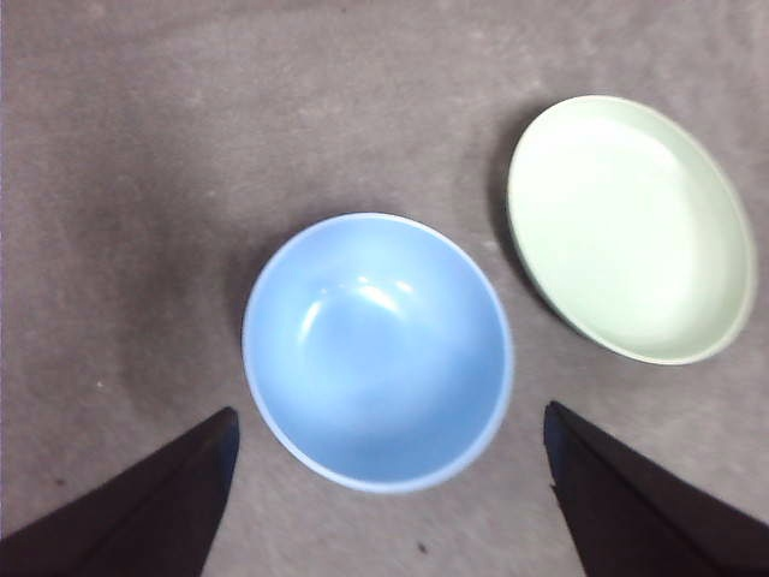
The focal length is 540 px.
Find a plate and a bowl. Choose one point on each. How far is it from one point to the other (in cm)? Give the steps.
Plate: pixel (631, 230), depth ≈ 40.7 cm
Bowl: pixel (376, 351), depth ≈ 31.5 cm
Difference across the image ≈ 20.3 cm
Depth difference = 40.7 - 31.5 = 9.2 cm
Total distance = sqrt(difference across the image^2 + depth difference^2) = sqrt(20.3^2 + 9.2^2) = 22.3 cm
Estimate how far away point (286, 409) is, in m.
0.27
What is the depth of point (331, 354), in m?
0.31
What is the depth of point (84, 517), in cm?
7.9
